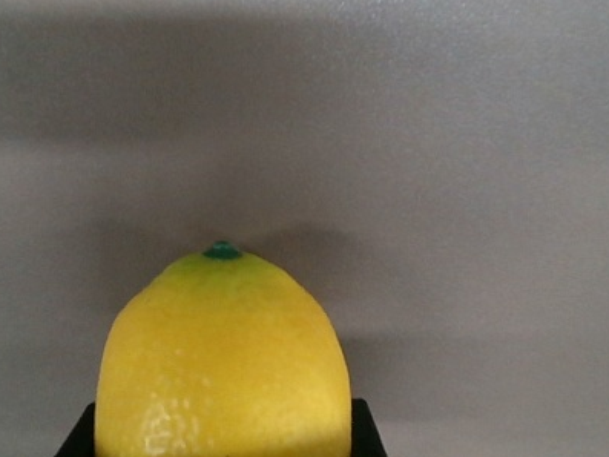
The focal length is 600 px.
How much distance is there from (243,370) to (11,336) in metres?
0.08

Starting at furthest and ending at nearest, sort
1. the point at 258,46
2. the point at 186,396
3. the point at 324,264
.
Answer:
1. the point at 324,264
2. the point at 258,46
3. the point at 186,396

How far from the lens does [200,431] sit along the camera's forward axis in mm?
115

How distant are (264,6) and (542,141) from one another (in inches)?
3.05

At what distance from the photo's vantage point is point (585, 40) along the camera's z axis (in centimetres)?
14.6

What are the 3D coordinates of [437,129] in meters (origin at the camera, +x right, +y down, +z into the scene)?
(0.033, -0.025, 0.151)

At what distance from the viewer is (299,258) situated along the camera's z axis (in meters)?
0.16

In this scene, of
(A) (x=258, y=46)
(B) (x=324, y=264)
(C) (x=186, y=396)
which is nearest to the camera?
(C) (x=186, y=396)

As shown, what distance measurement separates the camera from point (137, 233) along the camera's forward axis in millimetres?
154

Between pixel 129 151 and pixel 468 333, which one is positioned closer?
pixel 129 151

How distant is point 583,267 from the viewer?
0.548ft

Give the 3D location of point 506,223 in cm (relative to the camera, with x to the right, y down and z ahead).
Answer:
(5.3, -0.2, 16.1)

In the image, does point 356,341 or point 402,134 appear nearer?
point 402,134

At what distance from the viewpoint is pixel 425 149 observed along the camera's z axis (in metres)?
0.15

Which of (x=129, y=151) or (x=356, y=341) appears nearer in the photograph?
(x=129, y=151)

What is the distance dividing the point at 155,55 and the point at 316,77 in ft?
0.13

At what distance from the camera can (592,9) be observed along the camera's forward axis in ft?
0.47

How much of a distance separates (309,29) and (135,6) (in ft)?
0.13

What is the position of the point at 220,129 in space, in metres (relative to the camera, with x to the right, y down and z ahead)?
(-0.021, -0.025, 0.147)

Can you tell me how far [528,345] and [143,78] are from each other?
0.423ft

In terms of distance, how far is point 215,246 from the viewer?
0.14 meters

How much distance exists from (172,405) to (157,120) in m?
0.07

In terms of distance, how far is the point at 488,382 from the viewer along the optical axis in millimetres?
178
